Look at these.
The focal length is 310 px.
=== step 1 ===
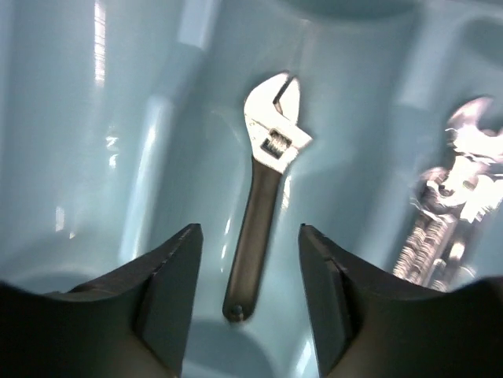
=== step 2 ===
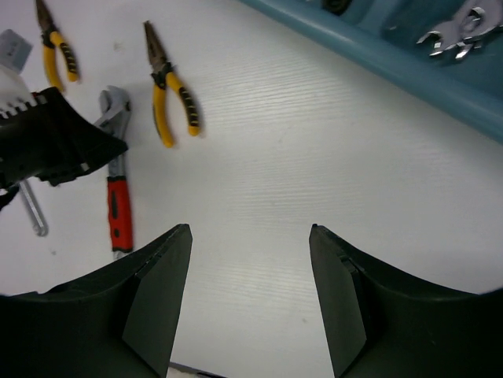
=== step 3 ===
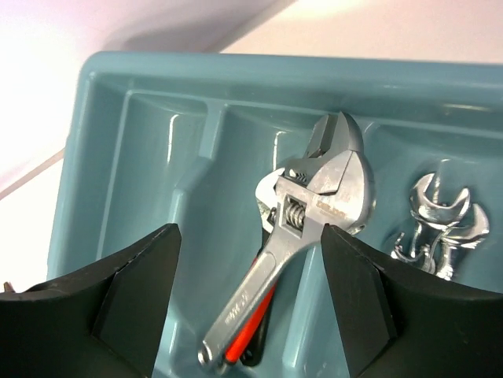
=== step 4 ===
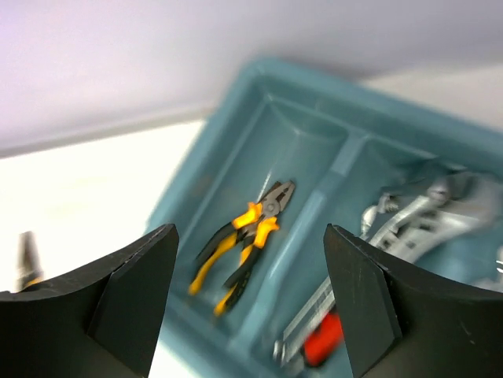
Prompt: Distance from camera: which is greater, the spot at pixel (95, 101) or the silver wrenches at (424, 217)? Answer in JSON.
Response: {"result": "spot at pixel (95, 101)"}

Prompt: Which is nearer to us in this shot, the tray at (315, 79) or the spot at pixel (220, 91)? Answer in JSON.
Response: {"result": "tray at (315, 79)"}

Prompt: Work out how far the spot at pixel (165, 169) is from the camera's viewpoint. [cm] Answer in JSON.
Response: {"result_cm": 45.8}

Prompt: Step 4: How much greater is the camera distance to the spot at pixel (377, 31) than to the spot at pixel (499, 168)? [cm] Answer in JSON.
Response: {"result_cm": 7.1}

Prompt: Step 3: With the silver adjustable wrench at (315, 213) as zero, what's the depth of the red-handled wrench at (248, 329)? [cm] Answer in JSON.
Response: {"result_cm": 6.4}

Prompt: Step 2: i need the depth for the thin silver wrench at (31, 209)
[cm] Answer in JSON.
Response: {"result_cm": 53.5}

